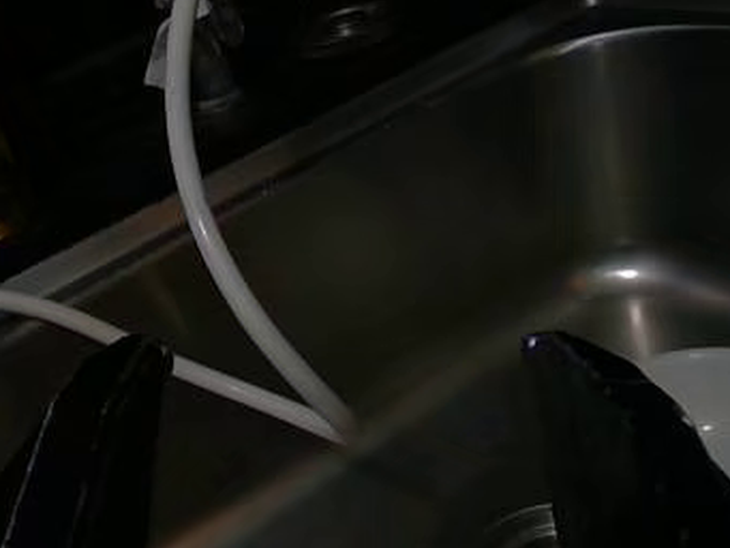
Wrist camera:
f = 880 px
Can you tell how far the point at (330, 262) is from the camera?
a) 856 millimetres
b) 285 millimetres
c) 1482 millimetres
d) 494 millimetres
d
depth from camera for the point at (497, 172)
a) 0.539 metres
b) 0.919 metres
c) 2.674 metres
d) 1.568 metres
a
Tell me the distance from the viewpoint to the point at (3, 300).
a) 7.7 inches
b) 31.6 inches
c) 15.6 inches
c
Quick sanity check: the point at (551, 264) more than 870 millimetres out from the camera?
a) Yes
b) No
b
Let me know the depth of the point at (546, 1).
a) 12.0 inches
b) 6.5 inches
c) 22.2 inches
c
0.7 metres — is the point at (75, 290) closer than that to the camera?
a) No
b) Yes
b
